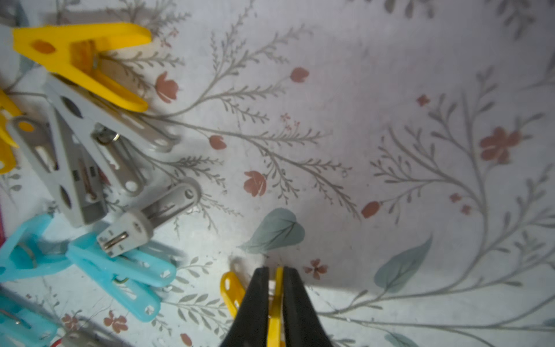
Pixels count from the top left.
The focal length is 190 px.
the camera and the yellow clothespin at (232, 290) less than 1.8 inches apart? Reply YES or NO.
NO

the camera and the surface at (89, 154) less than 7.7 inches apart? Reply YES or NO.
YES

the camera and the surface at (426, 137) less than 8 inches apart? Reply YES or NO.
YES

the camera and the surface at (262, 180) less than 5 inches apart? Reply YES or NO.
YES

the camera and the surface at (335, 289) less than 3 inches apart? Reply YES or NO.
NO

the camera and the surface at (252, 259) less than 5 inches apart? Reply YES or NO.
YES

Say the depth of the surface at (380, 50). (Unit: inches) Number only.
2.9

